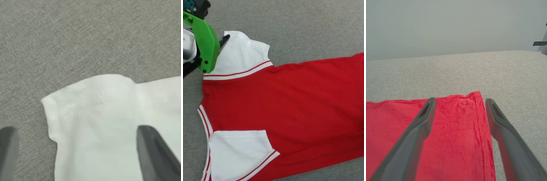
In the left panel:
I'd like the distance from the camera to the white sleeve near (103, 161). Use cm. Return JSON.
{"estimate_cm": 17.6}
Estimate the distance from the camera to the point at (127, 119). Use cm. Return JSON.
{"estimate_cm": 18.7}
Is the separation between the point at (130, 41) and the camera under 10 cm? Return JSON.
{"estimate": false}
The point at (130, 41) and the white sleeve near (103, 161): distance? Use cm. Return JSON.
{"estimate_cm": 8.9}
distance from the point at (116, 141) to the point at (82, 42)? Use cm. Return JSON.
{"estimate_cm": 7.7}
